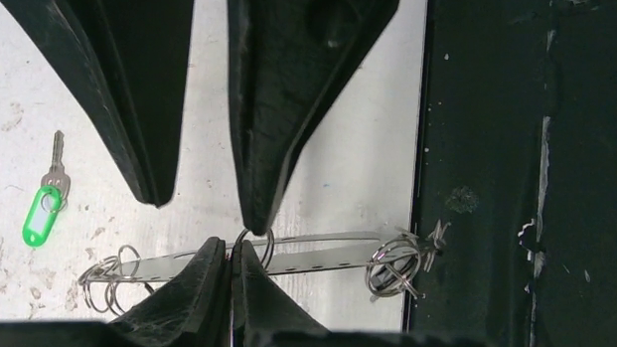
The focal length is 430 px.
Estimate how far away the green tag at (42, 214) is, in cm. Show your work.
True size ≈ 4.9 cm
Opposite edges: (29, 245), (54, 187)
Size in the image = √((54 − 29)² + (245 − 187)²) = 63 px
Depth = focal length × true size / size in the image = 430 × 4.9 / 63 = 33.4 cm
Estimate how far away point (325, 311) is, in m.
0.263
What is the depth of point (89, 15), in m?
0.082
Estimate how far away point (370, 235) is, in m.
0.260
